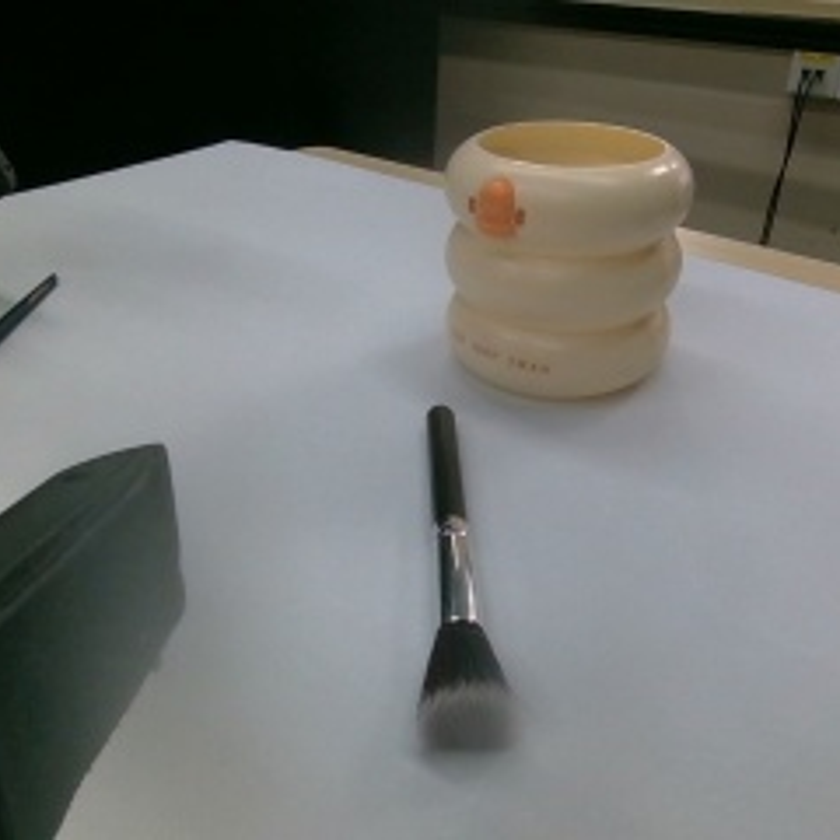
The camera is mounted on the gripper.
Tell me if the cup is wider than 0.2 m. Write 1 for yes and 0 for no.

0

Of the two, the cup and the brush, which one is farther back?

the cup

